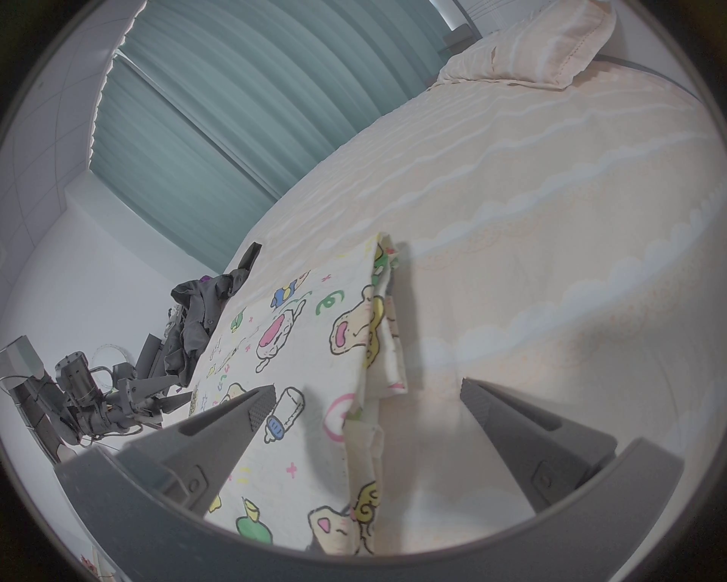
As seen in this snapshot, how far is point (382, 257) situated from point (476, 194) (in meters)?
0.094

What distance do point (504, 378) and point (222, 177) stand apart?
201.4 cm

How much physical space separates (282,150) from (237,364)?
5.233 ft

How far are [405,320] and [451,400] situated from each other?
51 millimetres

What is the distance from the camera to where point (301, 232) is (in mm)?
350

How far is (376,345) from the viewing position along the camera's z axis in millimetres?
88

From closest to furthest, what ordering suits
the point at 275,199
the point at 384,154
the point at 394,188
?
the point at 394,188 → the point at 384,154 → the point at 275,199

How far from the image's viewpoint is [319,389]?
3.31 inches

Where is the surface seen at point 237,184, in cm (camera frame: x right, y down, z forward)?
(-107.0, -90.5, 136.0)

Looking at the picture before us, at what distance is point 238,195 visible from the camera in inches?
56.67

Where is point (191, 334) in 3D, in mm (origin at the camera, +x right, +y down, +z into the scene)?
(-466, 115, 418)

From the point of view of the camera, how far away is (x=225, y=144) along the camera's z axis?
108.9 centimetres

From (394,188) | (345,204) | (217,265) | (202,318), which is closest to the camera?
(394,188)

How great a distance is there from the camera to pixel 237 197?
144.9cm

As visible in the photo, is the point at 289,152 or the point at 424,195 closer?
the point at 424,195

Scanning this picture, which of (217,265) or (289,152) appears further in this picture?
(217,265)

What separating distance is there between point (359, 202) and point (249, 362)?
22.6 cm

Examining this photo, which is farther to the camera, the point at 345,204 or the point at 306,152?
the point at 306,152

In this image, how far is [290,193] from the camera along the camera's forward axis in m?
0.939

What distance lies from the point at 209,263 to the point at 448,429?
2857 millimetres

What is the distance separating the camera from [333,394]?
78 mm

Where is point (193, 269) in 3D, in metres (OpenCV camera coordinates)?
(-2.121, -0.280, 1.971)

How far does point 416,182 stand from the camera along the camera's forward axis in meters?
0.190
